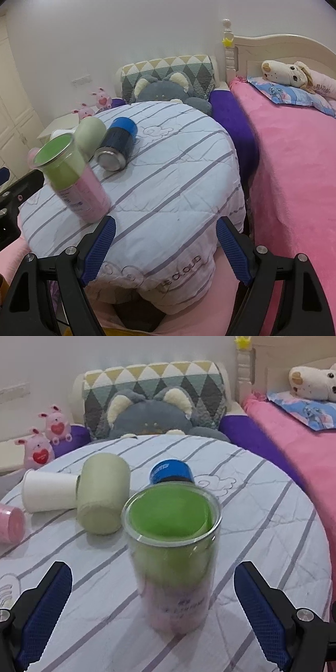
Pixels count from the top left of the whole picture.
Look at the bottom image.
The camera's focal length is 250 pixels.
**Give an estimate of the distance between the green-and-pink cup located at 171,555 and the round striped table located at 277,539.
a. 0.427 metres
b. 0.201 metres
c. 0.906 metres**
b. 0.201 metres

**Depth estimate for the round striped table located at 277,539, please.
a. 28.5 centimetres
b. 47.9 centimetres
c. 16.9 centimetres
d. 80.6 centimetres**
a. 28.5 centimetres

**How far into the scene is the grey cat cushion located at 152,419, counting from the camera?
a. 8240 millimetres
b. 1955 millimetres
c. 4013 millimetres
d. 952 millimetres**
d. 952 millimetres

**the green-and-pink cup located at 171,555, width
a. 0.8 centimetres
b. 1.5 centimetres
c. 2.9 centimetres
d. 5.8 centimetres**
d. 5.8 centimetres

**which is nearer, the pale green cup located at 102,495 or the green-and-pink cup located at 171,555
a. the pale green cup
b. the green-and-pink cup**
b. the green-and-pink cup

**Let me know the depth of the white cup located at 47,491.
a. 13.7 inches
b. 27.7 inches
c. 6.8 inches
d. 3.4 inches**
a. 13.7 inches

